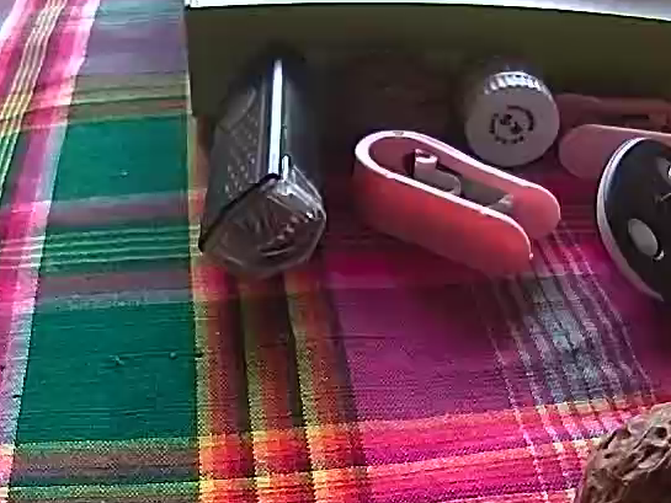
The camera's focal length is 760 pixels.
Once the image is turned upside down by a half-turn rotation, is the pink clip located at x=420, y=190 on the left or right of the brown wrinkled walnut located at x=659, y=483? Right.
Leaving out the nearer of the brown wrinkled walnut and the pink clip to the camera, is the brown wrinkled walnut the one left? No.
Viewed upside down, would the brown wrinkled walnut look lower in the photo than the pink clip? No.
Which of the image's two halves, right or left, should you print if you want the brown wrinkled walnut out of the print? Left.
